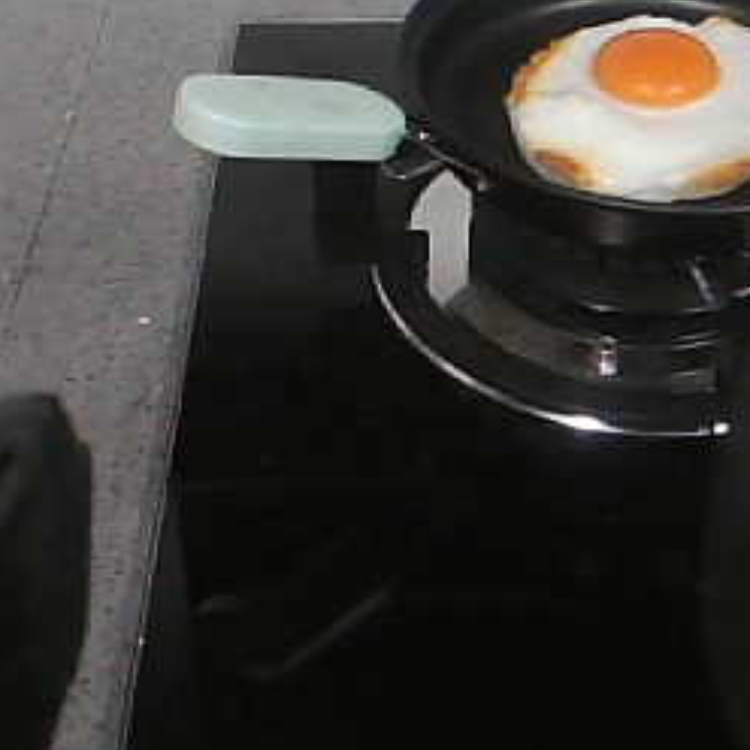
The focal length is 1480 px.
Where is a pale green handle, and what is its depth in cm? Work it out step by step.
Position in the image: (258, 116)
Edges: (173, 115), (403, 121)
Size in the image = sqrt((403 - 173)^2 + (121 - 115)^2) = 230 px
Physical size: about 6.2 cm
Depth = focal length * physical size / size in the image = 1480 * 6.2 / 230 = 39.9 cm
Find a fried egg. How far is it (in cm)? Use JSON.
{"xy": [648, 107], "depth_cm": 45.2}
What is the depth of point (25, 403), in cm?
10.9
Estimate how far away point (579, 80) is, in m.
0.463
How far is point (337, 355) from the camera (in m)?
0.468
